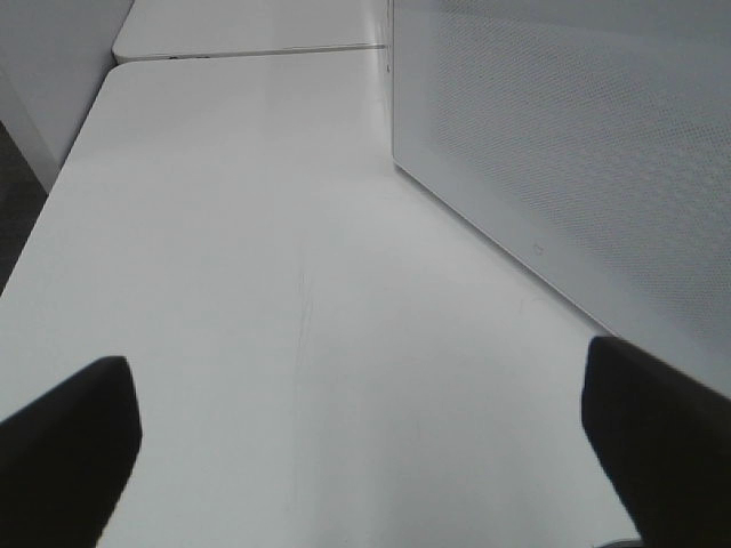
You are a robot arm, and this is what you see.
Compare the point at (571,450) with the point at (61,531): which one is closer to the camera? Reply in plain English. Going with the point at (61,531).
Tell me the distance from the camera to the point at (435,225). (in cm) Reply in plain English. I'd estimate 50.0 cm.
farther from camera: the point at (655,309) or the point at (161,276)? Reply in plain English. Farther: the point at (161,276)
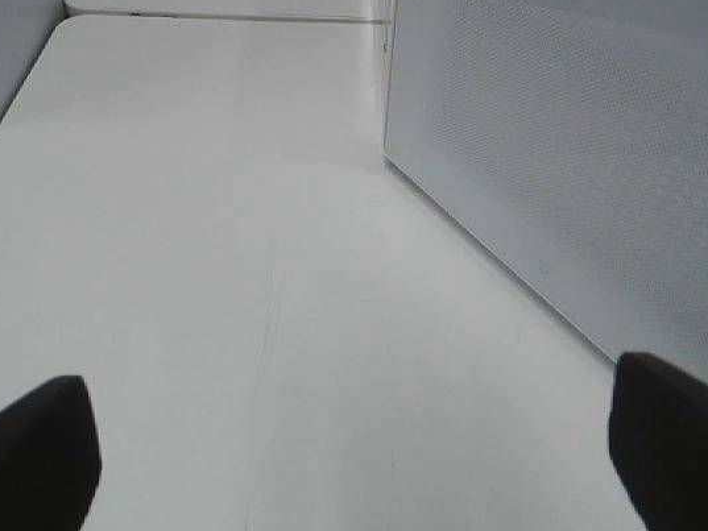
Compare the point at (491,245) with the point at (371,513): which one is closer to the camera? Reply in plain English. Going with the point at (371,513).
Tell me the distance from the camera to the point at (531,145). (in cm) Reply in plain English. I'd estimate 40.1 cm.
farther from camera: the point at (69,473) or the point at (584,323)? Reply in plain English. Farther: the point at (584,323)
